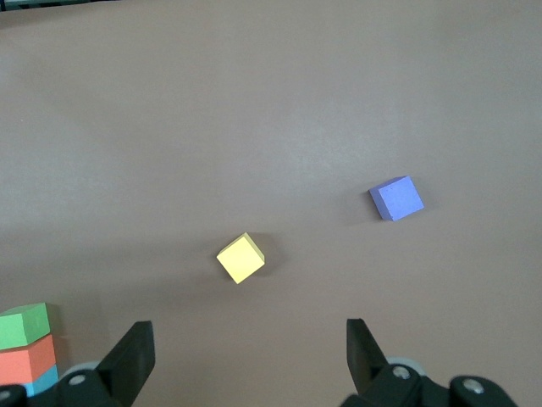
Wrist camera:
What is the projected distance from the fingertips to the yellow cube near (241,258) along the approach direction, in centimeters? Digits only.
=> 39.4
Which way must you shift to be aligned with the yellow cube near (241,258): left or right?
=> left
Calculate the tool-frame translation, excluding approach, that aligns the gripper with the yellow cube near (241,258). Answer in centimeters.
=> 3.9 to the left, then 7.8 down
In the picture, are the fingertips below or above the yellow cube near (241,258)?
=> below
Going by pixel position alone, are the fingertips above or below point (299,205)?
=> below
